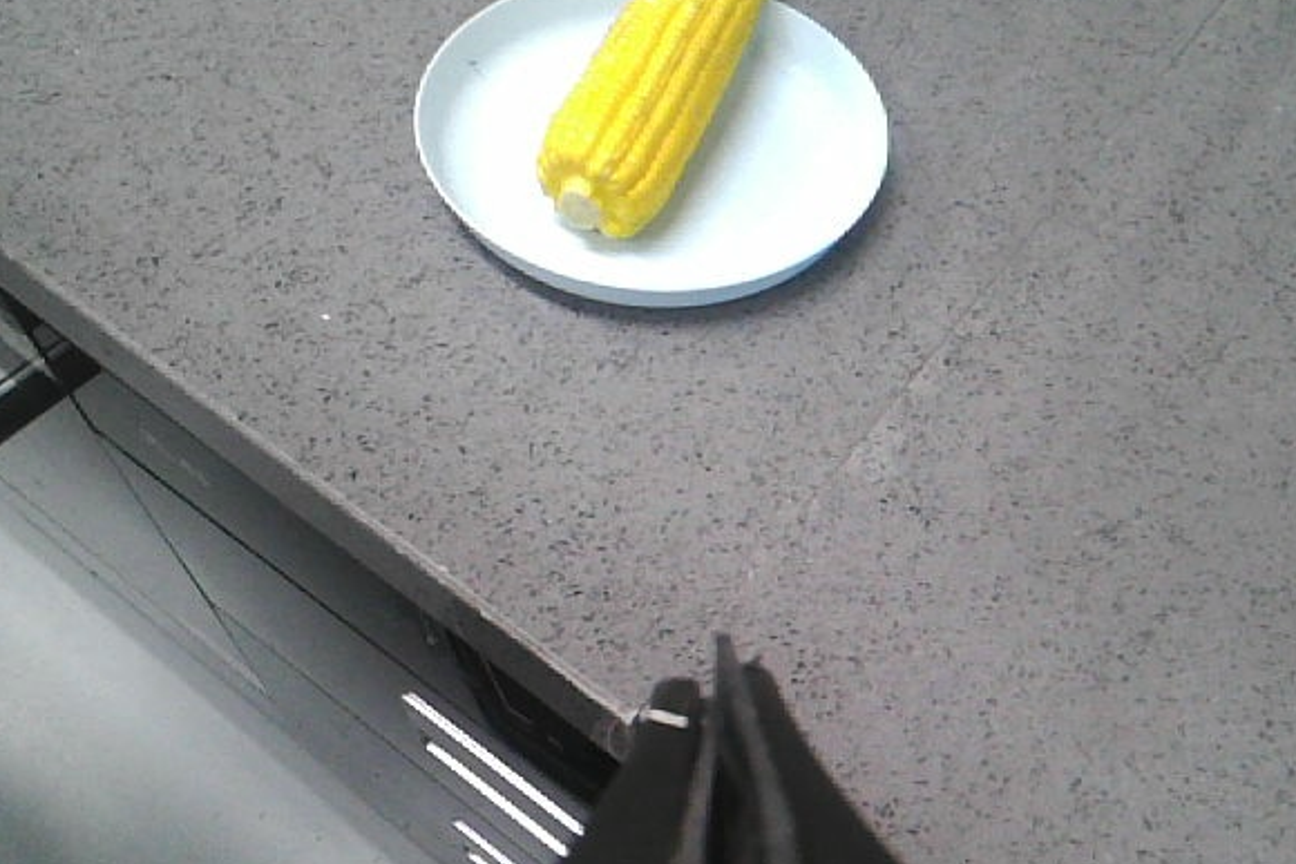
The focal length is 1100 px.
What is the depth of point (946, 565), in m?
0.35
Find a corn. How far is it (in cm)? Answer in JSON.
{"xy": [624, 137], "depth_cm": 38.3}
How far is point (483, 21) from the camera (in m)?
0.46
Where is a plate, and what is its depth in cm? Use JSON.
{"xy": [787, 166], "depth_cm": 44.5}
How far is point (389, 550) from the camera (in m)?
0.34
